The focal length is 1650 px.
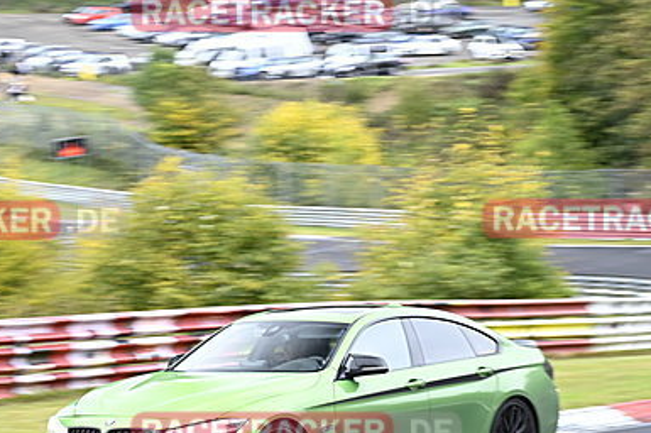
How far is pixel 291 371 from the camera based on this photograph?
11.6 metres

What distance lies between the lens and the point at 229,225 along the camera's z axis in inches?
941

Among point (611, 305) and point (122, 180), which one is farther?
point (122, 180)

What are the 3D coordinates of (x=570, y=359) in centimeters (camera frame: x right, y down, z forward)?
(369, 215, 2493)

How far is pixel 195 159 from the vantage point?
50.4 m

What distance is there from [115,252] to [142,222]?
0.59 m

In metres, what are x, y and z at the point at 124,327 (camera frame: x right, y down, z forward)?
(-2.43, 1.33, 19.87)

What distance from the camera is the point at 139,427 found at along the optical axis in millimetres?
10769

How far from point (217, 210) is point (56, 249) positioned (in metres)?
3.04

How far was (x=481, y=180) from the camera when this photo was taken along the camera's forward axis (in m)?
27.1

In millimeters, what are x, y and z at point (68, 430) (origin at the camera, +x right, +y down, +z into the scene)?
(-1737, 1445, 11118)

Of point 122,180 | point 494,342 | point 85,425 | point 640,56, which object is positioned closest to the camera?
point 85,425

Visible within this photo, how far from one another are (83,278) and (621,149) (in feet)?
149

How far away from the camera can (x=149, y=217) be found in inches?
939

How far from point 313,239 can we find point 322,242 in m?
0.73

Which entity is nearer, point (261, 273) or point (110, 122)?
point (261, 273)

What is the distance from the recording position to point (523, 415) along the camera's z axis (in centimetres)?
1313

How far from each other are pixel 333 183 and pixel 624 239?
9263 mm

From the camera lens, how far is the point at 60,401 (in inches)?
742

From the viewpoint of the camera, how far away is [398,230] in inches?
1066

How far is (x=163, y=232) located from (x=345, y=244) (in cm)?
2235

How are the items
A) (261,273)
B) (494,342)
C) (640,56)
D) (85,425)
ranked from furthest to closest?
(640,56)
(261,273)
(494,342)
(85,425)
